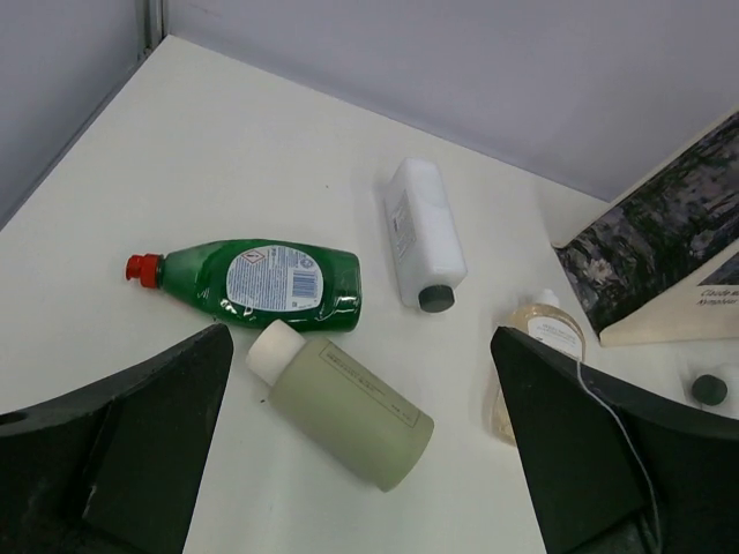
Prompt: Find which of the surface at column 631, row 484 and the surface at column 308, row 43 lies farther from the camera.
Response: The surface at column 308, row 43

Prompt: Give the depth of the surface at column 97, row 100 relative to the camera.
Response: Around 55.7 cm

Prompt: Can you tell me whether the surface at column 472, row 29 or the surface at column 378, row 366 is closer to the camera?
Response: The surface at column 378, row 366

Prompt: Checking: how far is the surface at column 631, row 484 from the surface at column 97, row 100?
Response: Around 67.0 cm

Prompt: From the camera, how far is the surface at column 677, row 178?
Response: Around 48.2 cm

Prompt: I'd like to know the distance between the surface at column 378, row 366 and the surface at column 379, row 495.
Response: Around 11.6 cm

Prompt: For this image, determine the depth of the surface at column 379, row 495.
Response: Around 37.2 cm

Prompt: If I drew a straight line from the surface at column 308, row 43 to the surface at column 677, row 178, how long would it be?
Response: Around 49.2 cm

